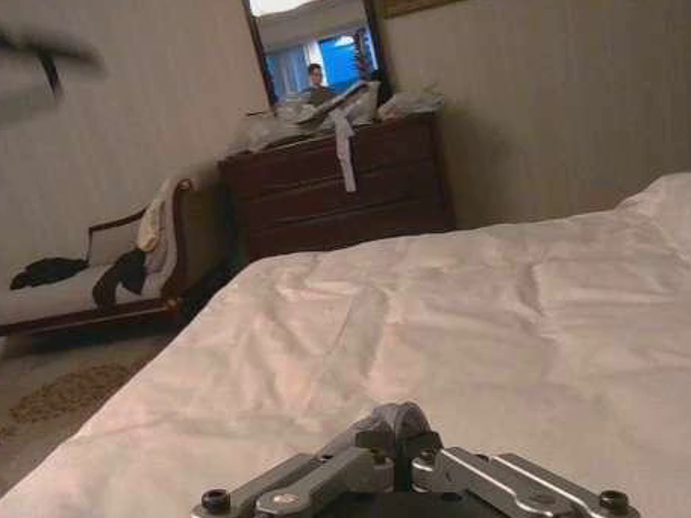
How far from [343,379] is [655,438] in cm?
45.1

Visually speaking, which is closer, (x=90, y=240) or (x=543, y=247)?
(x=543, y=247)

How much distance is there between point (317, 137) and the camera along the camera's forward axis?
3161 mm

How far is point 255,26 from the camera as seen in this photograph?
3.464 m

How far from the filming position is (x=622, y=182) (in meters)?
3.407

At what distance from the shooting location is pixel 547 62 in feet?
10.859

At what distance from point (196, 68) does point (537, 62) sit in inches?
77.95

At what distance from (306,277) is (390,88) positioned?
219.9 centimetres

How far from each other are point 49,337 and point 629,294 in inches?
159.71

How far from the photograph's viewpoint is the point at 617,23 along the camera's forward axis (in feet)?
10.485

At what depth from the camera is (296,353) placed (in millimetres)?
1053

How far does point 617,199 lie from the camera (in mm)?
3419

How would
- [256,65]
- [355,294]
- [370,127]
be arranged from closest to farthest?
[355,294], [370,127], [256,65]

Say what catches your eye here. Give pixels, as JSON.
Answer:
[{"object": "grey fabric", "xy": [402, 421]}]

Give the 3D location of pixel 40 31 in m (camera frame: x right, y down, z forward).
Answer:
(-1.842, -1.373, 3.725)

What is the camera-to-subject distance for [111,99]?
3.806m

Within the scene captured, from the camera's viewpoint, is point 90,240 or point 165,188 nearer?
point 165,188

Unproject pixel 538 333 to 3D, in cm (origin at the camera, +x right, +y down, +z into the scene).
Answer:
(30.4, 11.9, 91.8)
